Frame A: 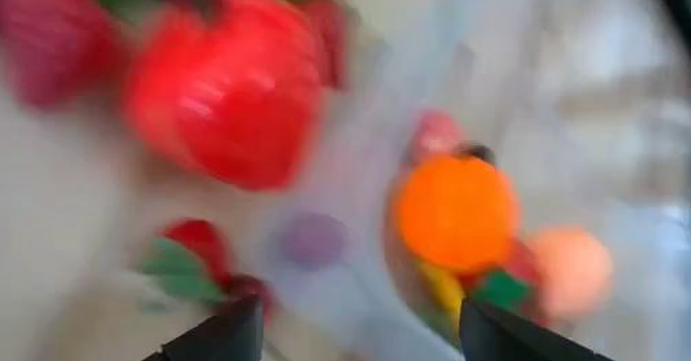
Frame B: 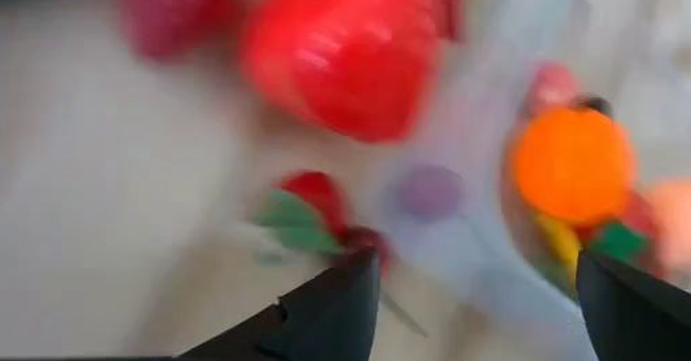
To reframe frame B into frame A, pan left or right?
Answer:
right
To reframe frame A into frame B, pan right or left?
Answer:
left
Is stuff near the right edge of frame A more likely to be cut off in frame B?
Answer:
yes
